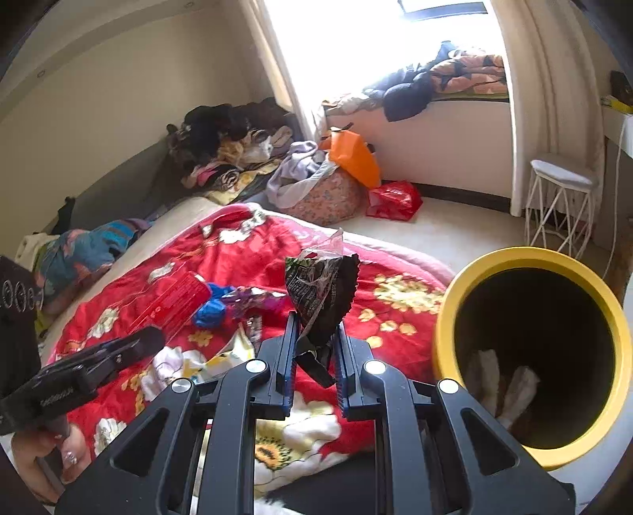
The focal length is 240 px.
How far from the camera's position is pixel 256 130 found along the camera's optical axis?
1595 mm

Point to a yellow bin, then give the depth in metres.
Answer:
[447,329], 0.199 metres

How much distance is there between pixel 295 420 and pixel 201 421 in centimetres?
16.1

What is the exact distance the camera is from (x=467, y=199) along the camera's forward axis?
4.181ft

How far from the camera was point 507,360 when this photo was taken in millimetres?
280

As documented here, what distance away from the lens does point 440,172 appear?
1.310 m

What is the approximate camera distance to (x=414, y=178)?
1.492m

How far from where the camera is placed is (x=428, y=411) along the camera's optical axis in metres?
0.063

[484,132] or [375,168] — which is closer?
[484,132]

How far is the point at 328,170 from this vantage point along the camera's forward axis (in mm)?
1398

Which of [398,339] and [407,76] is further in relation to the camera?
[407,76]

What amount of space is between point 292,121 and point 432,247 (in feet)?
4.656

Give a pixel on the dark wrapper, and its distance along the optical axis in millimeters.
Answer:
(321,293), 95 millimeters

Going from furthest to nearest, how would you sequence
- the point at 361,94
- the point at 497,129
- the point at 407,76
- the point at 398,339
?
the point at 361,94 → the point at 407,76 → the point at 497,129 → the point at 398,339

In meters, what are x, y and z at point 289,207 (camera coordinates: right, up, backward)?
(-0.170, 0.340, -1.545)

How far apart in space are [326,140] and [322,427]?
5.508ft

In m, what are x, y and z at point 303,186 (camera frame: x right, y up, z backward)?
(-0.071, 0.447, -1.440)

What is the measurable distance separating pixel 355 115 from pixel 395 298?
5.332 ft

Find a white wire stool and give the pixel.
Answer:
[560, 206]

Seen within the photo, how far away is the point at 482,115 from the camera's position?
2.842ft
